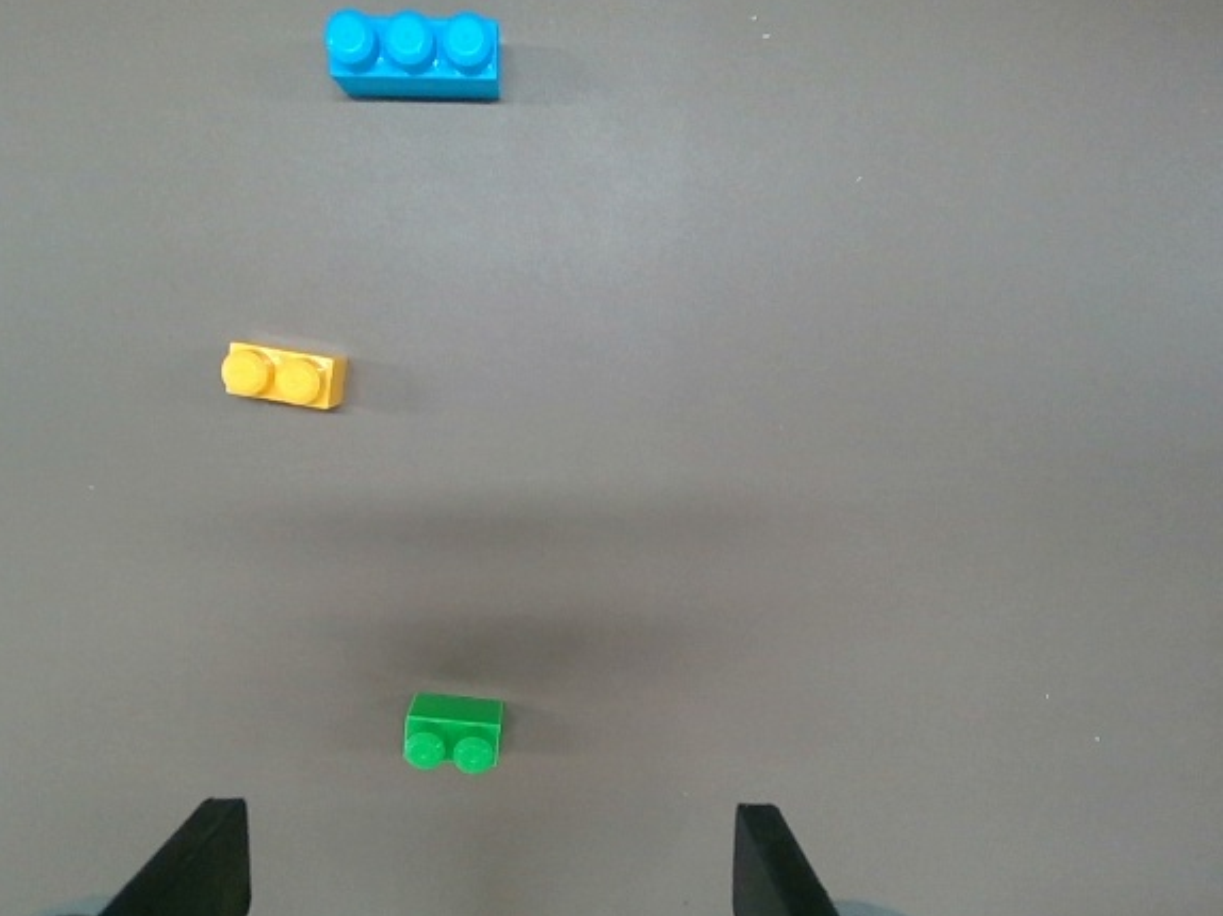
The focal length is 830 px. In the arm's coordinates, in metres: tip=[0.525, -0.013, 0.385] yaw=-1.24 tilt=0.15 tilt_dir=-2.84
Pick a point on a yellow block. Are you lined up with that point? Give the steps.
Yellow block: pixel (273, 373)
Spot straight below the gripper: (534, 461)
Gap right in the image ≈ -0.154 m
Gap up in the image ≈ 0.063 m
Image right, in the arm's axes = (cos(yaw), sin(yaw)) = (cos(-1.24), sin(-1.24)) = (0.325, -0.946)
Image up, in the arm's axes = (-sin(yaw), cos(yaw)) = (0.946, 0.325)
Move = gap right × image right + gap up × image up = -0.154 × (0.325, -0.946) + 0.063 × (0.946, 0.325) = (0.010, 0.166) m
New position = tip + move = (0.525, -0.013) + (0.010, 0.166) = (0.535, 0.153) m
Length of the move = √(0.010² + 0.166²) = 0.166 m
Lined up (within 0.02 m)? 0.166 ≥ 0.02, so no
